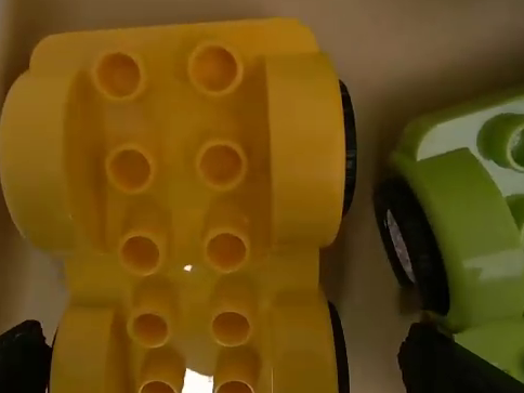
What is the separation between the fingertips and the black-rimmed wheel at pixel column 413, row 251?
~0.045 m
